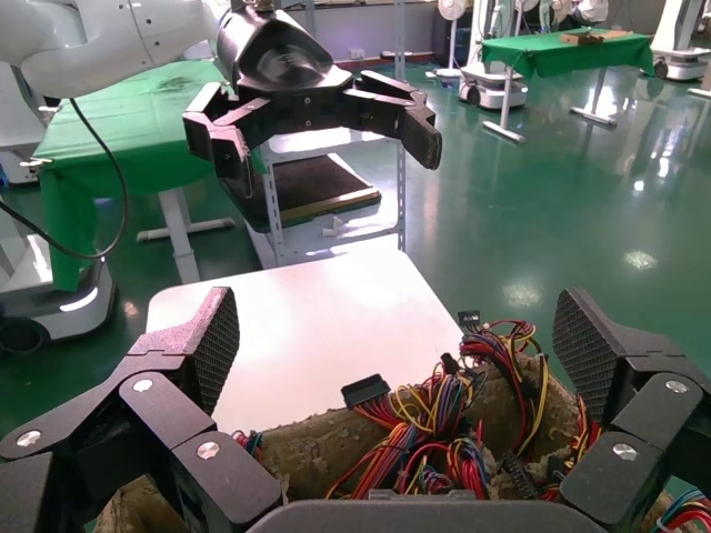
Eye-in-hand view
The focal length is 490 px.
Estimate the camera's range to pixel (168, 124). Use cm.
The camera is 136.3 centimetres from pixel (168, 124).
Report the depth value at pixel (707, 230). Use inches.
Close to 93.8 inches.
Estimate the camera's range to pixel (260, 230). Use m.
Its depth is about 1.602 metres.
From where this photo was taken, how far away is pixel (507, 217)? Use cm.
255.7 centimetres or so.
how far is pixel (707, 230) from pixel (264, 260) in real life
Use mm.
2173 millimetres or so.
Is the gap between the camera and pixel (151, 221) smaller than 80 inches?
no
